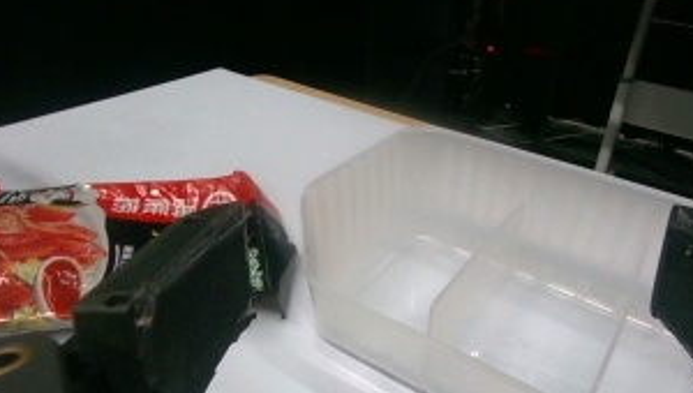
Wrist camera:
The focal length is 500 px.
Q1. Camera distance of the point at (654, 248)?
(A) 6 in
(B) 11 in
A1. B

Q2. What's the depth to the point at (229, 86)?
(A) 27 in
(B) 40 in
A2. A

Q3. Need to know if the point at (213, 299) is further from the camera than the point at (458, 373).
(A) No
(B) Yes
A3. A

Q4. Camera-wise, the point at (65, 86) or the point at (33, 227), which is closer?
(A) the point at (33, 227)
(B) the point at (65, 86)
A4. A

Q5. Estimate how far the point at (65, 86) lies from the point at (33, 227) in the physical scene.
(A) 39 in
(B) 293 in
(C) 76 in
(D) 150 in
A5. A

